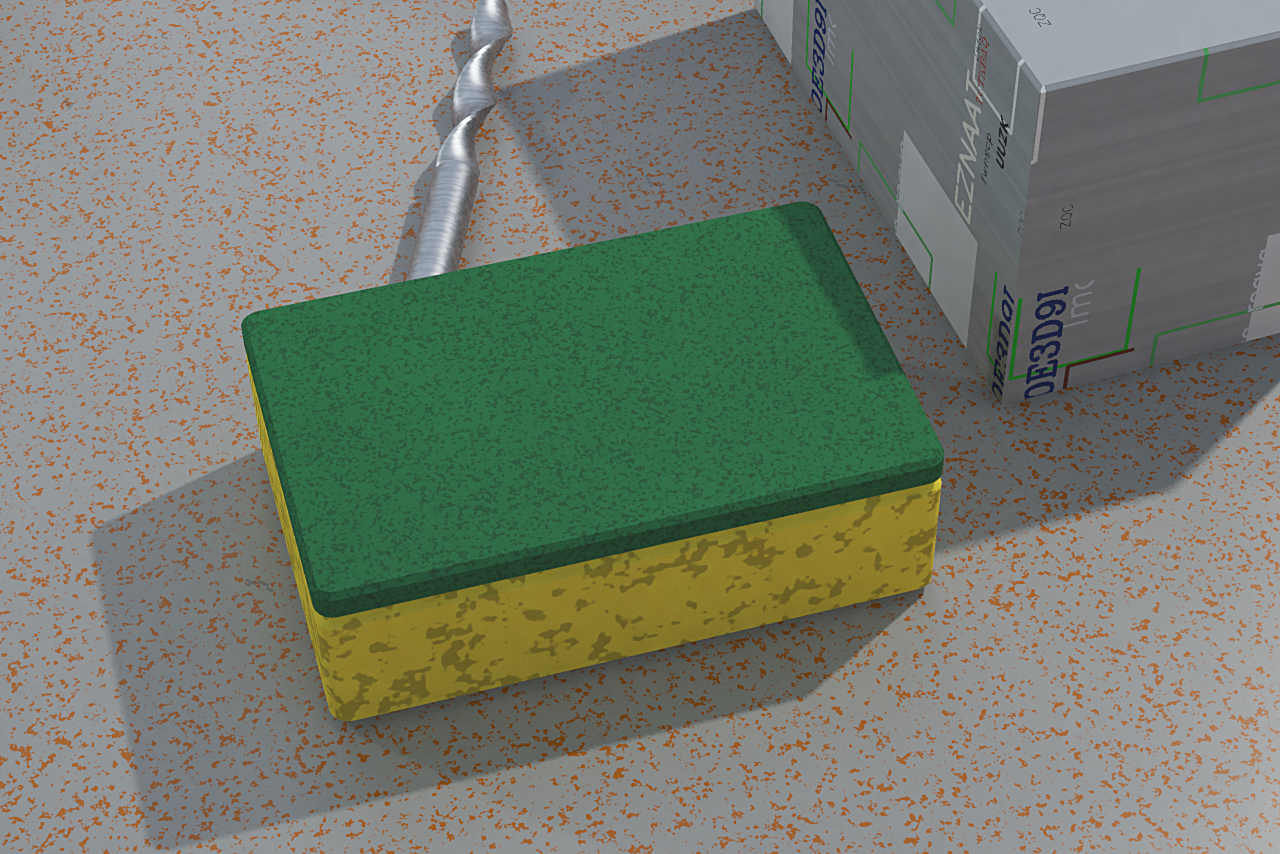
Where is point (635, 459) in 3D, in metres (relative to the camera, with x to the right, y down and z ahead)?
(-0.001, 0.005, 0.423)

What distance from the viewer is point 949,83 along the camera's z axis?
0.461m

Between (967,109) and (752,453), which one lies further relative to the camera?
(967,109)

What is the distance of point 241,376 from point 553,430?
0.084m

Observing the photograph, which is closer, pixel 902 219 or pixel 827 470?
pixel 827 470

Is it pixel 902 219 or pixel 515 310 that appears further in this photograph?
pixel 902 219

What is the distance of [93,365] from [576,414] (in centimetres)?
10.9

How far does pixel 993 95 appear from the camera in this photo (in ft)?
1.454

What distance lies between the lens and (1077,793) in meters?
0.416

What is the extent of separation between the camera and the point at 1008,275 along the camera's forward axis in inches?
17.98

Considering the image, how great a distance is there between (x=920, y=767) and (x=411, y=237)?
0.518 feet

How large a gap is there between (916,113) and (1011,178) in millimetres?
42

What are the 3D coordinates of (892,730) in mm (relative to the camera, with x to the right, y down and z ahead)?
(41, 50, 425)

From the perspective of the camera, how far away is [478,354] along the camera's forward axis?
17.33 inches

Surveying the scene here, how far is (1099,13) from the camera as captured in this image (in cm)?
43.7

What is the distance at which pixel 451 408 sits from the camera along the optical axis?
16.99 inches

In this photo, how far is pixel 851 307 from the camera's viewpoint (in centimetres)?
44.7
